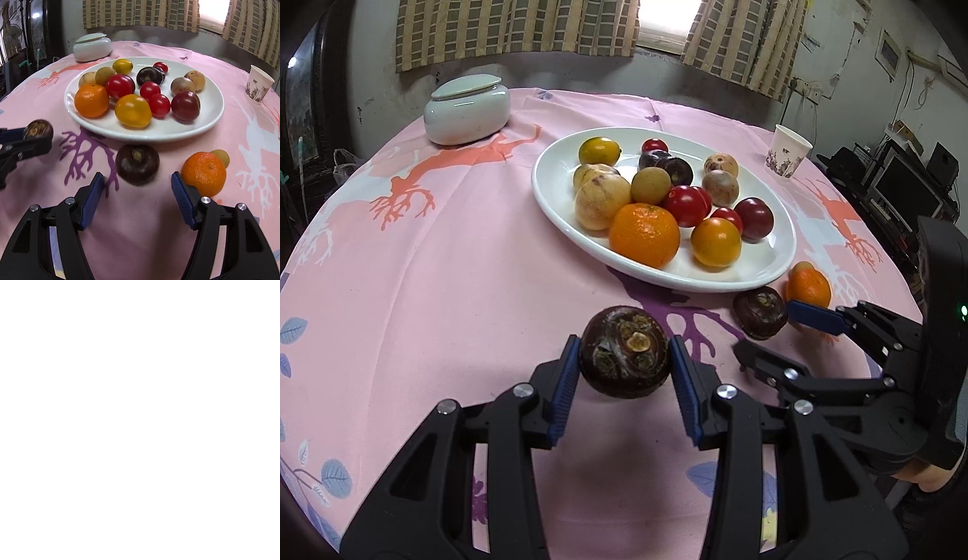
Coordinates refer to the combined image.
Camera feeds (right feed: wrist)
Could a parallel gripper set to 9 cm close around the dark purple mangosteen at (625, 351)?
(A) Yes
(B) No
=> (A) Yes
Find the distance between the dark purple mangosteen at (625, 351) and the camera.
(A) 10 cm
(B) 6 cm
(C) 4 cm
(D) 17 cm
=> (A) 10 cm
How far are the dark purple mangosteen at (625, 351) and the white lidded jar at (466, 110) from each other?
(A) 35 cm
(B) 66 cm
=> (A) 35 cm
